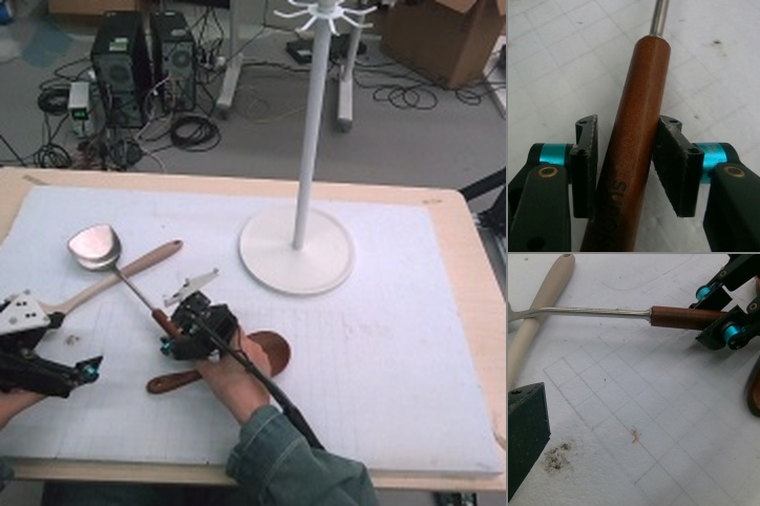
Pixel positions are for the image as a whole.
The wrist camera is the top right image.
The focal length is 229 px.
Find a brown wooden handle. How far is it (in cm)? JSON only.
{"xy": [637, 121], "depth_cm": 8.1}
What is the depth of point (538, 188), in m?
0.058
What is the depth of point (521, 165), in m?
0.121
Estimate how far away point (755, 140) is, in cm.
11.4
